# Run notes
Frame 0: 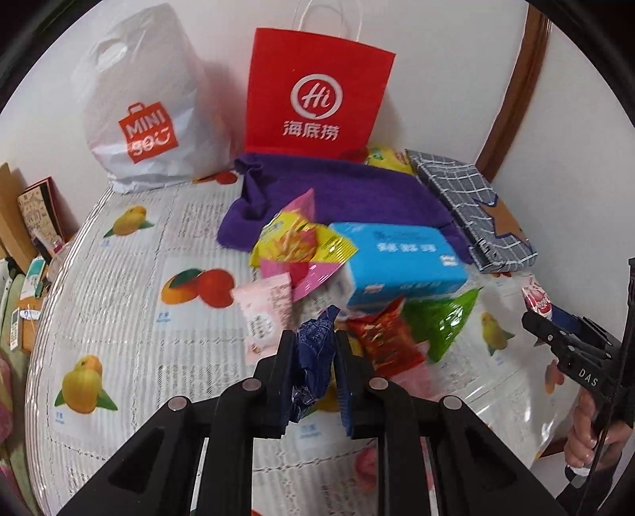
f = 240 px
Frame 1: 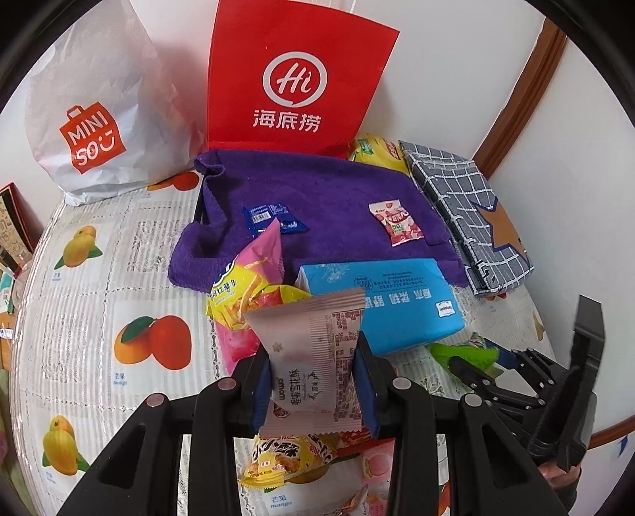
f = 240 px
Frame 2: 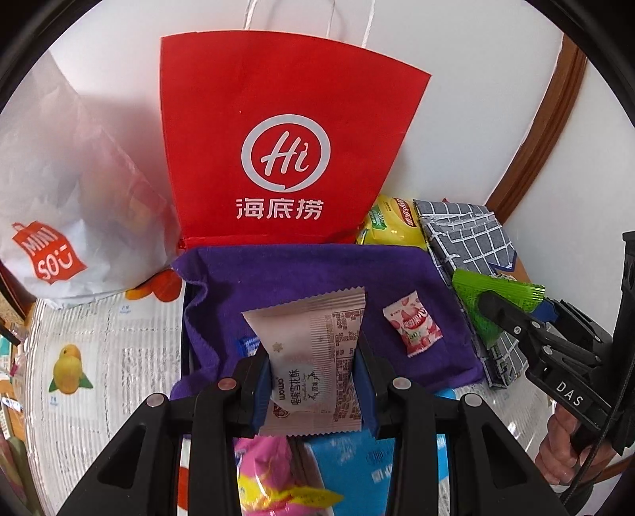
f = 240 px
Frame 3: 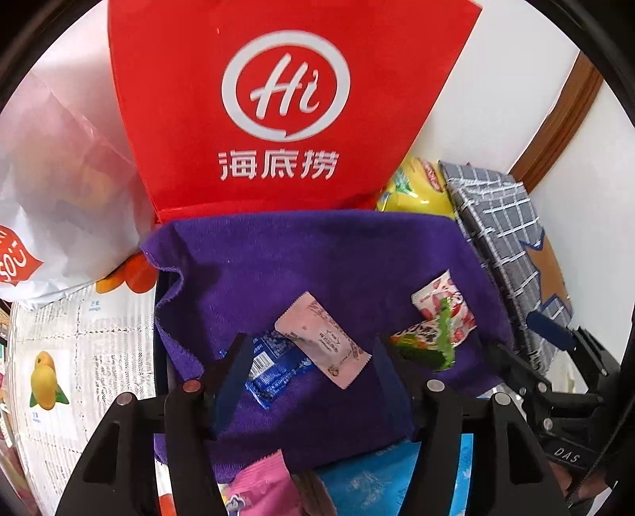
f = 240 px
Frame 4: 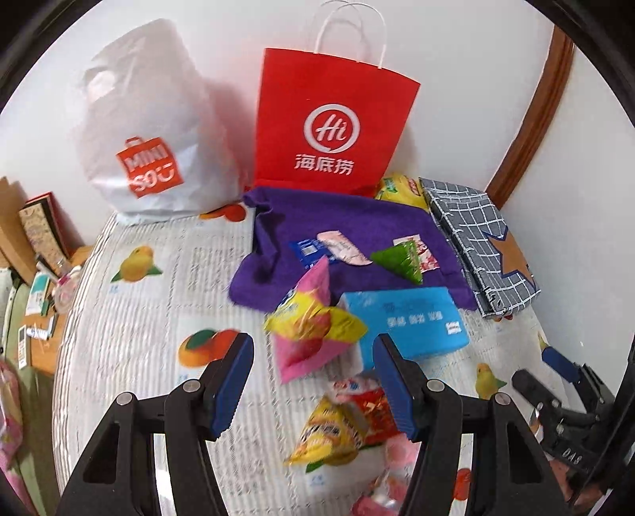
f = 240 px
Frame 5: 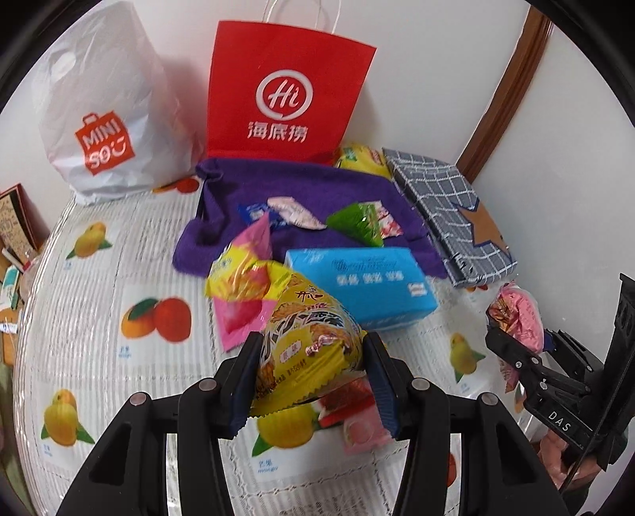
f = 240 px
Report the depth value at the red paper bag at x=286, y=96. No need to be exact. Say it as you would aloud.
eleven inches

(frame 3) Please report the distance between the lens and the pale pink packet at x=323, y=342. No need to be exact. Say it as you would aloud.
seven inches

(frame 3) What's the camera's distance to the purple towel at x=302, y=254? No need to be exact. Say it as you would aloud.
nine inches

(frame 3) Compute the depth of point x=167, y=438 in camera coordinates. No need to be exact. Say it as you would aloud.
two inches

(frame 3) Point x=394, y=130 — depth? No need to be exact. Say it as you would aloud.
six inches

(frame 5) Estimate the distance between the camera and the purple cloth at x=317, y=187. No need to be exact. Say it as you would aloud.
sixteen inches

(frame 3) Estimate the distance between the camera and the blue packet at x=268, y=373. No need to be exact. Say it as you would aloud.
six inches

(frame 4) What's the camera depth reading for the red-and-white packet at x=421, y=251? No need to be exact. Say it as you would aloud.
fifteen inches

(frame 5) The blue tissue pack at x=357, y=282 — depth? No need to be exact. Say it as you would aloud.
nine inches

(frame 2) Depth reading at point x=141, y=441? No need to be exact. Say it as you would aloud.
two inches

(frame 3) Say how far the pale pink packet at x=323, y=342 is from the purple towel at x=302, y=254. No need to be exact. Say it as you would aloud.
four inches

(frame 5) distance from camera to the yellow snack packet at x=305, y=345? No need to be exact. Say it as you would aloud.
three inches

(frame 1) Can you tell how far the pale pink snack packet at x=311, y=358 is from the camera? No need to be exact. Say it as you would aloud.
four inches

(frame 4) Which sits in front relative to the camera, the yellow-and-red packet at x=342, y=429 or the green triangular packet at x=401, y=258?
the yellow-and-red packet

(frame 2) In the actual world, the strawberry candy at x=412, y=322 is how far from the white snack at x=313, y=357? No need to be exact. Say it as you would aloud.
nine inches

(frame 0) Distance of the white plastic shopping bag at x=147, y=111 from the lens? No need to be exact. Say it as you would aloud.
nine inches

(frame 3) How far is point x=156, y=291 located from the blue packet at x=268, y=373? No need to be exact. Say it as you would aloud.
four inches

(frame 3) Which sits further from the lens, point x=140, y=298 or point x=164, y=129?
point x=140, y=298

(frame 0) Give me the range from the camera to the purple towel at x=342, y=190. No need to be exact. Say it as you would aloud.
sixteen inches

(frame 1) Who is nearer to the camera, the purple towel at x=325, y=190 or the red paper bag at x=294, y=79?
the red paper bag

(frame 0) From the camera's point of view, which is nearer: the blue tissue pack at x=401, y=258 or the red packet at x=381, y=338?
the red packet

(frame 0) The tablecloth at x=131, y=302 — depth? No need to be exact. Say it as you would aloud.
eight inches

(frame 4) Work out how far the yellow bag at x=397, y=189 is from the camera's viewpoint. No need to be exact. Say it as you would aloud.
eighteen inches

